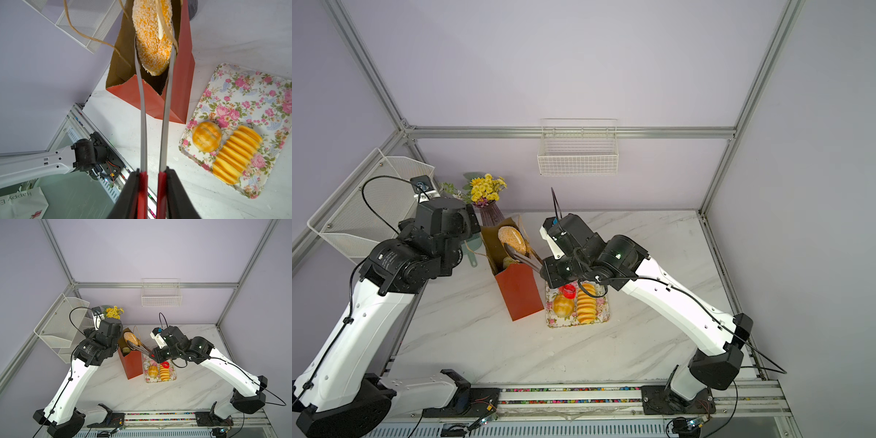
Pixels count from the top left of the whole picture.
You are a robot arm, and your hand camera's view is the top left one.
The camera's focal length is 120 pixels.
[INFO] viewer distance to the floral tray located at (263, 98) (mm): 324
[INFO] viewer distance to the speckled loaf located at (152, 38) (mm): 138
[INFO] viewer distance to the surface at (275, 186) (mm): 284
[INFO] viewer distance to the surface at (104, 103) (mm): 573
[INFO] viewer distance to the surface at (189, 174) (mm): 367
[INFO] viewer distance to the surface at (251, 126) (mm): 323
